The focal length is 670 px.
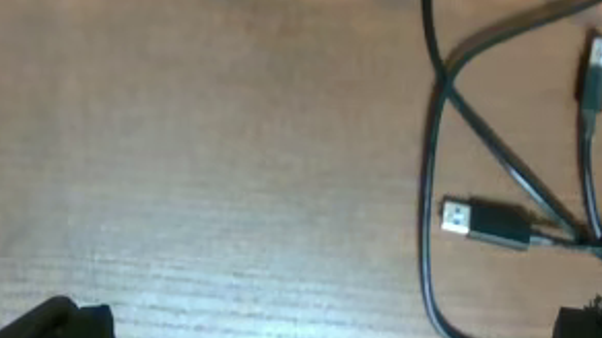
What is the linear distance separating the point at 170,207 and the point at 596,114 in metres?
0.195

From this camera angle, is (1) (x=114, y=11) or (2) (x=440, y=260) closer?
(1) (x=114, y=11)

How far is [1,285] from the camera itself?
29.1 centimetres

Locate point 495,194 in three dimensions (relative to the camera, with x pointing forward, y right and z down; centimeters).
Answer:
(30.3, 8.9, 1.1)

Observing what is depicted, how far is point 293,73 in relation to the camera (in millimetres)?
290

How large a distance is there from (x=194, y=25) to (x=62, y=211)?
0.096 meters

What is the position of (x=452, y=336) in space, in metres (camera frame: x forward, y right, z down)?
(0.308, 0.069, 0.075)

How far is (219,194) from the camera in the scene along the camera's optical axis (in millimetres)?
294

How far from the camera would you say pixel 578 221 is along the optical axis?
12.12 inches

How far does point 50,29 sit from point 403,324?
0.199 m

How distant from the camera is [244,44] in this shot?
287mm

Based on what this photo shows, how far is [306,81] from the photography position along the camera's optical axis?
29.1 centimetres

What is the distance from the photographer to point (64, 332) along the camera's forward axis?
8.6 cm

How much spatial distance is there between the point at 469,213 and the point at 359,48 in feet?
0.290

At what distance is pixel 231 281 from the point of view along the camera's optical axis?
29.8 centimetres

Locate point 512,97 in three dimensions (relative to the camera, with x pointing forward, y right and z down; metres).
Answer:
(0.298, 0.096, -0.032)

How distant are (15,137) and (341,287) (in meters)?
0.152

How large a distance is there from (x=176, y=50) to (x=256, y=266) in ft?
0.327

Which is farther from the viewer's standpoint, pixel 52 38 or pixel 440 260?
pixel 440 260

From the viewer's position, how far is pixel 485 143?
30.0 cm
